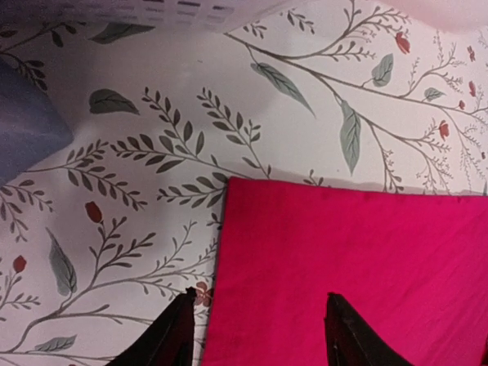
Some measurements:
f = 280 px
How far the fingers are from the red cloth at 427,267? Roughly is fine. about 157 millimetres
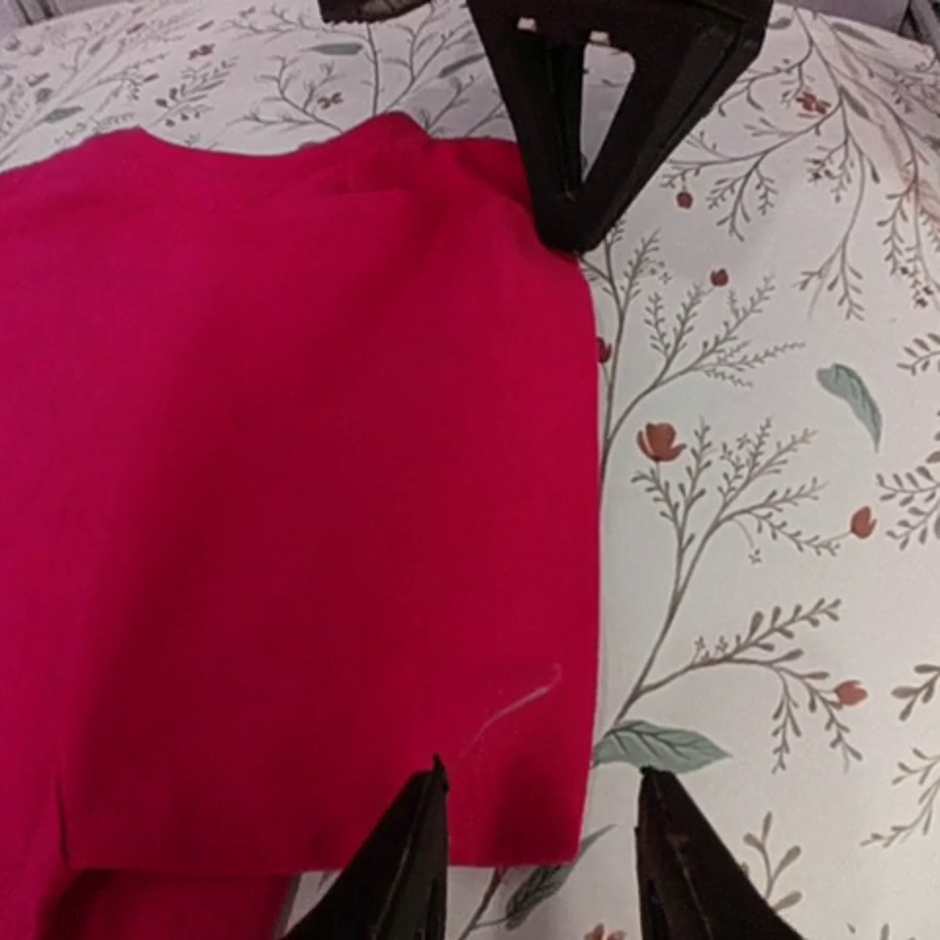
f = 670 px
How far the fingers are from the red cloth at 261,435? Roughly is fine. about 120 millimetres
